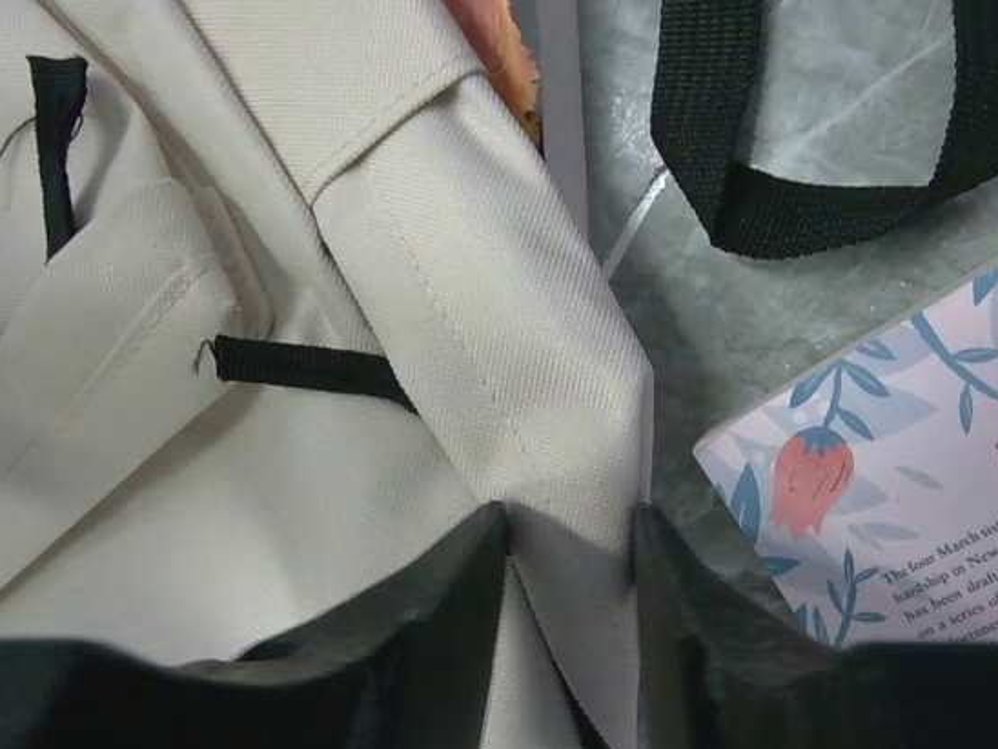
Check whether the book at (953, 483) lies right of the TCP.
[A] No
[B] Yes
Answer: [B]
How far does the hand have to reach forward to get level with the bag fabric at (301, 172)?
[A] 2.6 centimetres
[B] 5.5 centimetres
Answer: [B]
Lateral shift needed to align the end effector with the bag fabric at (301, 172)?
[A] 5.6 centimetres to the right
[B] 5.6 centimetres to the left
Answer: [B]
What distance separates the book at (953, 483) from the camera?
[A] 25.1 centimetres
[B] 14.4 centimetres
Answer: [B]
